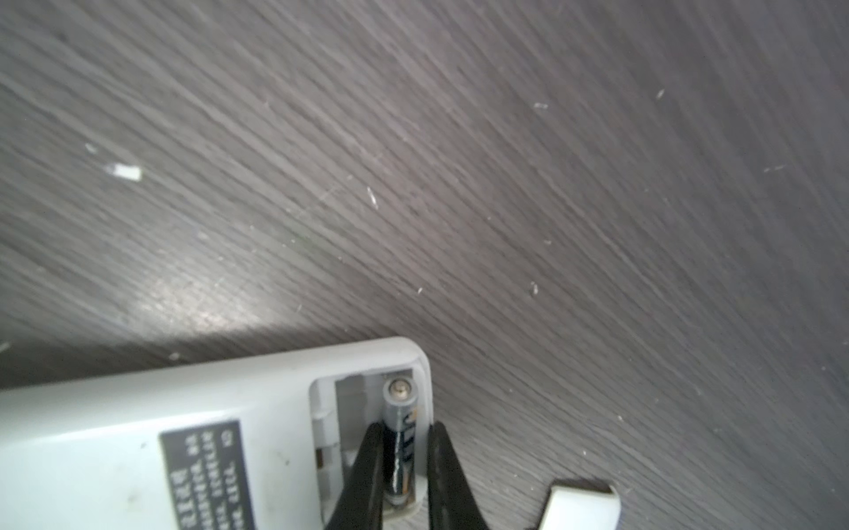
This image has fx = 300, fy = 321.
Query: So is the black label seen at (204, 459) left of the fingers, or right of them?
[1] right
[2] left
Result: [2] left
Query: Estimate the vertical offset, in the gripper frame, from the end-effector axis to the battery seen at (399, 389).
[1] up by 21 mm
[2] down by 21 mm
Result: [1] up by 21 mm
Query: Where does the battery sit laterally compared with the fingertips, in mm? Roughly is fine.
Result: Left by 1 mm
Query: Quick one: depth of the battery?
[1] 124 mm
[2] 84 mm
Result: [2] 84 mm
